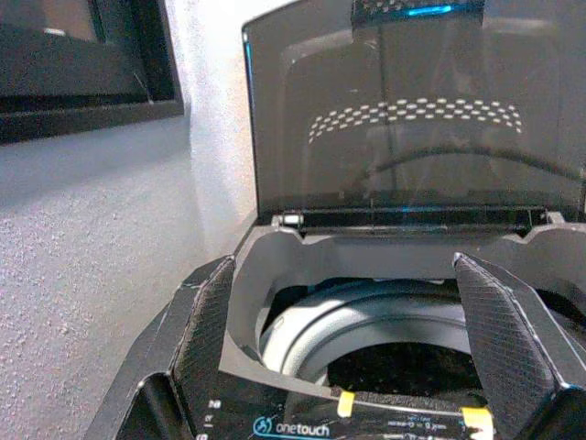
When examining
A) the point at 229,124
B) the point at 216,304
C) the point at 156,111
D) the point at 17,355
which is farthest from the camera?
the point at 229,124

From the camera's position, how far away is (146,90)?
22.95 inches

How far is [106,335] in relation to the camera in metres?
0.452

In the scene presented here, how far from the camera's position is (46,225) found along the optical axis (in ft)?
1.201

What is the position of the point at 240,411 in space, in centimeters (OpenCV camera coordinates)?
(-3.7, 13.0, 24.7)

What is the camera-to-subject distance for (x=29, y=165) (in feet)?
1.144

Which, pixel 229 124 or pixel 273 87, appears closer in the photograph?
pixel 273 87

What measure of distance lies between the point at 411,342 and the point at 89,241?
480 mm

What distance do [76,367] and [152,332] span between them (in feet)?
1.355

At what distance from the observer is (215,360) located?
0.299 ft

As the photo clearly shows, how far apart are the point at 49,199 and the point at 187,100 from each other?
1.119 feet

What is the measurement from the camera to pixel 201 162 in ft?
2.324

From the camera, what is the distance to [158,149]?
57.7 cm

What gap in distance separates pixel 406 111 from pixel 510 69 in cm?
12.7

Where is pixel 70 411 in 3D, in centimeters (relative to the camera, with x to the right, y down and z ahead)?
(-24.2, 20.7, 39.3)

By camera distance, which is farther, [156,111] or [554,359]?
[156,111]

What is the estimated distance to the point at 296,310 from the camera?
0.522 metres

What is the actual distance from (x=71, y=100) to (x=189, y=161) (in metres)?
0.272

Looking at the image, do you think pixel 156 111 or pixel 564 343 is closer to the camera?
pixel 564 343

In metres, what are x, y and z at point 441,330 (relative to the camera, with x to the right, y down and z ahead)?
(0.220, 0.170, 0.558)

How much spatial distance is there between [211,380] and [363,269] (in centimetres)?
44.2

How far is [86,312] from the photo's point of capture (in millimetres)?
419

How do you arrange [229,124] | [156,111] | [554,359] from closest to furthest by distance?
[554,359], [156,111], [229,124]
